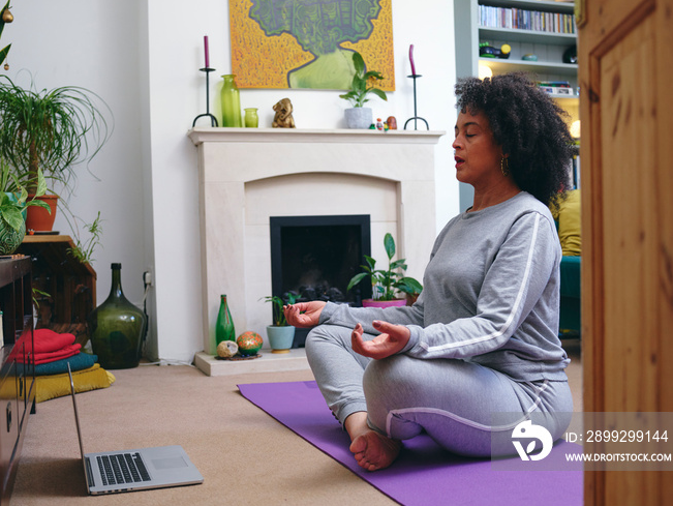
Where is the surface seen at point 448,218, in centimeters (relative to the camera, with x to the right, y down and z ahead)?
(64, -19, 412)

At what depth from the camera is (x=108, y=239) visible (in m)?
3.96

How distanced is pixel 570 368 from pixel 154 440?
1.92m

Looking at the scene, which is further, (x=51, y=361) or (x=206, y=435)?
(x=51, y=361)

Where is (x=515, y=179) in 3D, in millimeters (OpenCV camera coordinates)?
(468, -192, 1896)

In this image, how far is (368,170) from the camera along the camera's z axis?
3887 mm

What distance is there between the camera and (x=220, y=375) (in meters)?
3.32

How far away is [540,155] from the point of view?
185 cm

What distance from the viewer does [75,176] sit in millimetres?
3889

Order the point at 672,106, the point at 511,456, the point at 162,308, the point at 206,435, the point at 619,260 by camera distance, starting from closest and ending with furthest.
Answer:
the point at 672,106
the point at 619,260
the point at 511,456
the point at 206,435
the point at 162,308

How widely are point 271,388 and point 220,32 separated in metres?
1.91

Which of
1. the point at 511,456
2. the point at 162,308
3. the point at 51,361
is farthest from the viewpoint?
the point at 162,308

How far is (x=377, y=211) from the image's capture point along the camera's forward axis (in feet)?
13.1

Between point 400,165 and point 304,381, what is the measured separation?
144cm

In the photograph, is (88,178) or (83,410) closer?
(83,410)

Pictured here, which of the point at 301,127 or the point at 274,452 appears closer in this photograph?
the point at 274,452

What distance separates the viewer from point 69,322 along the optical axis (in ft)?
12.0

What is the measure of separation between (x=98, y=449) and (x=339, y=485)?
76cm

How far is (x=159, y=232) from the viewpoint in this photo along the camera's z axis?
364 cm

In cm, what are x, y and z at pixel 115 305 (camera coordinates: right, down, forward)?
(-109, 26, 352)

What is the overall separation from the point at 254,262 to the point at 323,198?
51cm

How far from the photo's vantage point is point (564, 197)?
6.64 ft

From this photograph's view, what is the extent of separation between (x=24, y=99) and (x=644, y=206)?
3.22 meters
